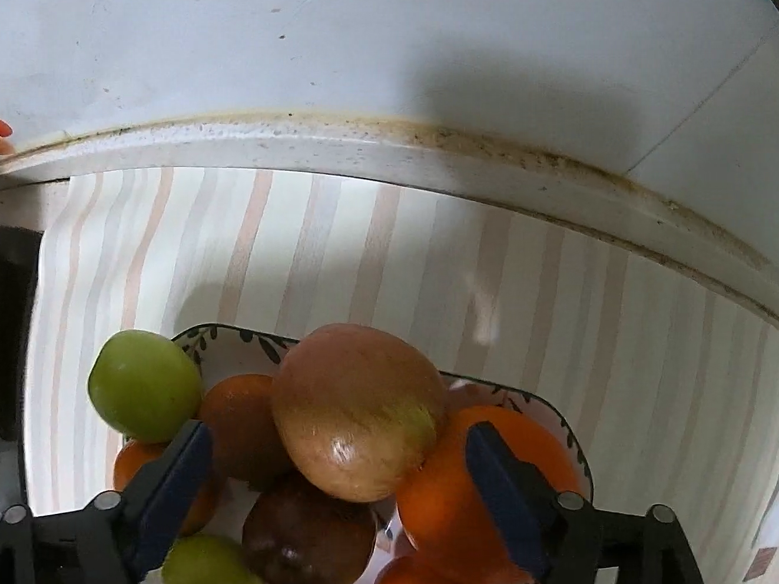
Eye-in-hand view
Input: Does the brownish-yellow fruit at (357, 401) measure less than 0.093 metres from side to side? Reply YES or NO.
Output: YES.
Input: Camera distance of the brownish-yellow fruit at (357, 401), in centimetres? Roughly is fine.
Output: 11 centimetres.
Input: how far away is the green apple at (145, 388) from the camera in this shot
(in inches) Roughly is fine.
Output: The camera is 6 inches from the green apple at (145, 388).
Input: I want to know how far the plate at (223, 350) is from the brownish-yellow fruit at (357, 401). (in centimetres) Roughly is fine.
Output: ~10 centimetres
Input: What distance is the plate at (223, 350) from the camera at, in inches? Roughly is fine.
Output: Roughly 7 inches.
